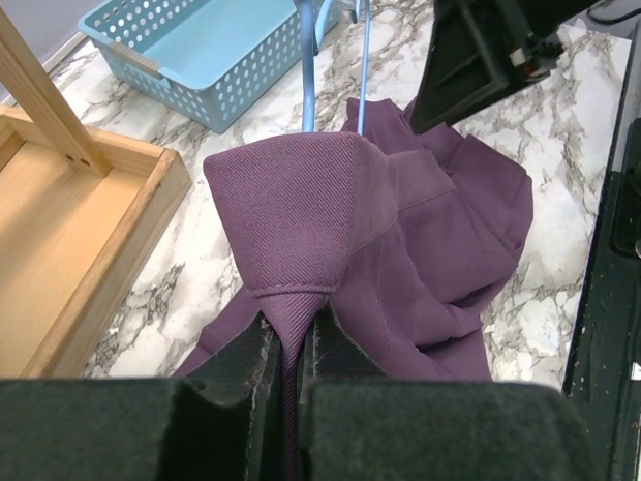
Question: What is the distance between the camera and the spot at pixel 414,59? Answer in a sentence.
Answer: It's roughly 0.608 m from the lens.

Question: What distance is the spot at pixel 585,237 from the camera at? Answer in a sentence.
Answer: It's roughly 0.469 m from the lens.

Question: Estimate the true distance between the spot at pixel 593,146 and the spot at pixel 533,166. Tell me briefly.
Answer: roughly 0.083 m

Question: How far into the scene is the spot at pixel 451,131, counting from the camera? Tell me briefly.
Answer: Roughly 0.509 m.

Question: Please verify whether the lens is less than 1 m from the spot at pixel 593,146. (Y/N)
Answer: Y

